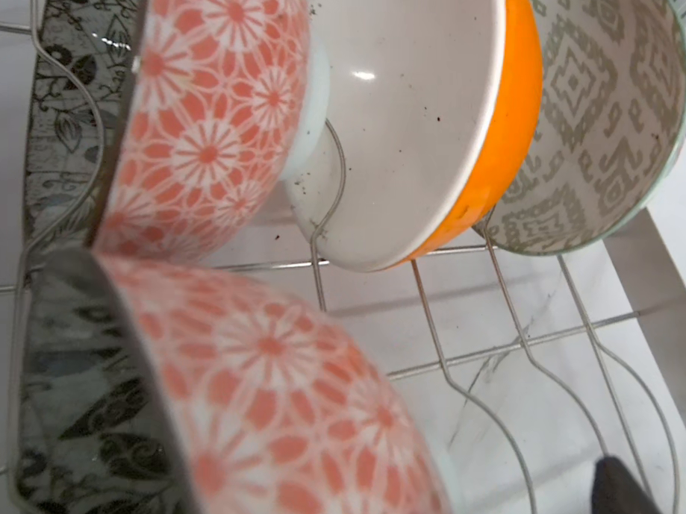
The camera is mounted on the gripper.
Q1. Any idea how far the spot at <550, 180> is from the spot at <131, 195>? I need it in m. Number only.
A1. 0.188

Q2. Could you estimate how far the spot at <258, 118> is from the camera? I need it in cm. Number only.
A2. 10.8

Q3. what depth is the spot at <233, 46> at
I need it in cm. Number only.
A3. 9.9

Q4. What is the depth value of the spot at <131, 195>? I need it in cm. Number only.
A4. 10.0

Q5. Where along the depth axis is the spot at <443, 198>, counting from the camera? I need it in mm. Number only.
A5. 130

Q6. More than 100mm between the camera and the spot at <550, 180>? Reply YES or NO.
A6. YES.

